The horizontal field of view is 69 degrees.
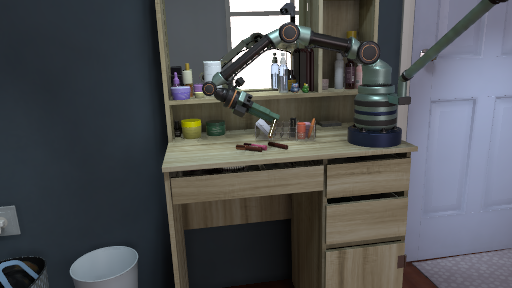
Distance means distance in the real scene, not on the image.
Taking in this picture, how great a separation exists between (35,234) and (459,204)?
1950mm

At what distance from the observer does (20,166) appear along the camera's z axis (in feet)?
4.77

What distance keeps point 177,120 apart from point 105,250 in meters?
0.65

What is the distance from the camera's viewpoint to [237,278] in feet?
5.67

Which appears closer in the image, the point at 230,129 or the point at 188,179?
the point at 188,179

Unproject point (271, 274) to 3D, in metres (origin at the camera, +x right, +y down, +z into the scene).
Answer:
(0.073, 0.617, 1.752)

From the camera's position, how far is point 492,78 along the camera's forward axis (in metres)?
1.70

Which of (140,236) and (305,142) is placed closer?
(305,142)

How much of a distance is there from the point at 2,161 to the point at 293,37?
120.6 centimetres

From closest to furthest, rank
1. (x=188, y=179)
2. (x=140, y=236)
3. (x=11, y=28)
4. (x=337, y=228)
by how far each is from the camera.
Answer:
(x=188, y=179), (x=337, y=228), (x=11, y=28), (x=140, y=236)

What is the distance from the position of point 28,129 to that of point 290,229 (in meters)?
1.17

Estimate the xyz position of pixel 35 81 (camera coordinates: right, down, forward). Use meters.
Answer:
(-0.827, -0.234, 1.389)

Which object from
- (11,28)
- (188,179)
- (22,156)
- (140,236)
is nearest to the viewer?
(188,179)

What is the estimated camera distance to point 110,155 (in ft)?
4.92

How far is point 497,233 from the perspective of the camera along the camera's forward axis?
1915 mm

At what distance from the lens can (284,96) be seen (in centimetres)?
138.6

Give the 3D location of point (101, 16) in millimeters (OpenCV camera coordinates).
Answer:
(-573, -473, 1373)

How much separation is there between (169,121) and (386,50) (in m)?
0.96

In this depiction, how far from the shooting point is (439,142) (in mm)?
1737

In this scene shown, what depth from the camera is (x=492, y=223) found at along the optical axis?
74.60 inches

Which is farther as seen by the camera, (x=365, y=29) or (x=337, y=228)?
(x=365, y=29)

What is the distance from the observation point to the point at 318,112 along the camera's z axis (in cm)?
156.7

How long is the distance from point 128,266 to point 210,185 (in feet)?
2.42
